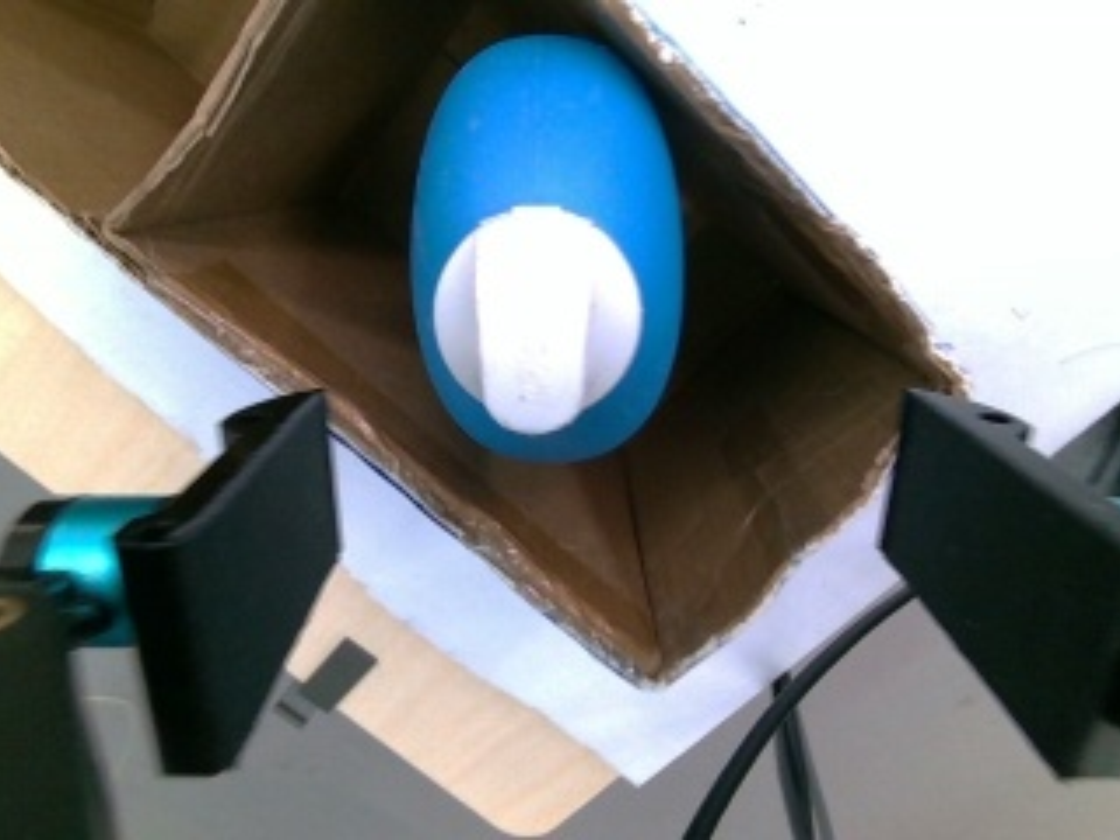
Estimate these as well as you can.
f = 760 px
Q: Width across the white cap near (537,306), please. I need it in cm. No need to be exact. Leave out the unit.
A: 3
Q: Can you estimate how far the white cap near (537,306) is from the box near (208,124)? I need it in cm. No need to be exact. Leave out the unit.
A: 8
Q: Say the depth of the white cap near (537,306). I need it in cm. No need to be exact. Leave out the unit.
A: 11
